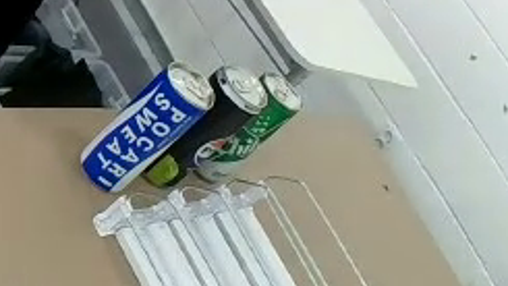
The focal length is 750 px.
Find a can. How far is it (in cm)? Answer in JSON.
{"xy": [175, 104], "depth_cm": 62.2}
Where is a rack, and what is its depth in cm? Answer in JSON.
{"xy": [224, 262], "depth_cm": 73.8}
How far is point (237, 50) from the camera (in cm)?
247.1
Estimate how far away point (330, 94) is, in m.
2.213
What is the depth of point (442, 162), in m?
2.047
